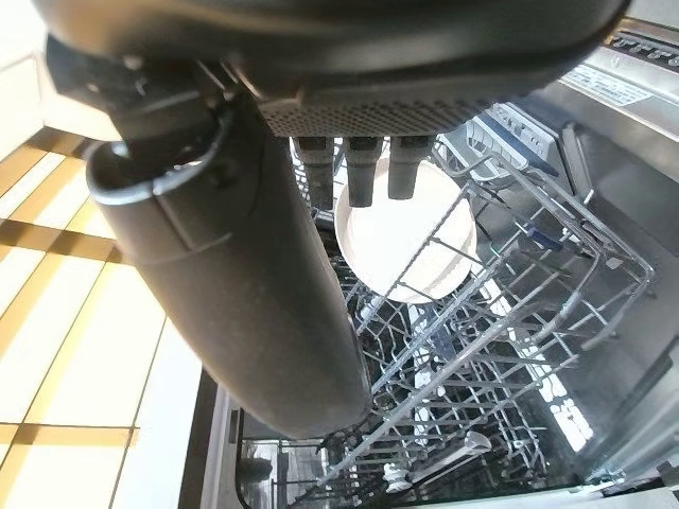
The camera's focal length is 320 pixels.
> What's the distance to the surface at (262, 177) from the camera position?
~53 mm
> what is distance of the surface at (249, 381) to the camera
~74 mm
> delta depth the surface at (609, 170) vs the surface at (261, 310)?
~183 mm
> please estimate depth for the surface at (168, 89)
~44 mm
